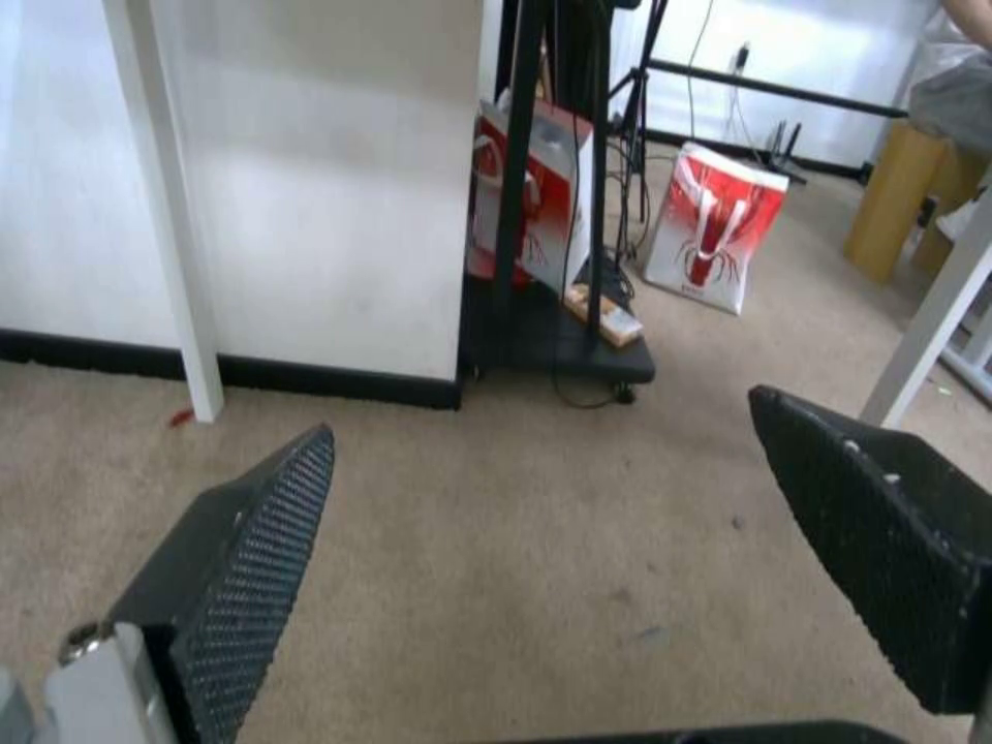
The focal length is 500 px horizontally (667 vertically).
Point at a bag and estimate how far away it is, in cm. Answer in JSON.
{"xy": [721, 205], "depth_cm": 134.6}
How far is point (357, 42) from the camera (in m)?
0.698
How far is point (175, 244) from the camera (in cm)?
71.2
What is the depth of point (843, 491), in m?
0.088
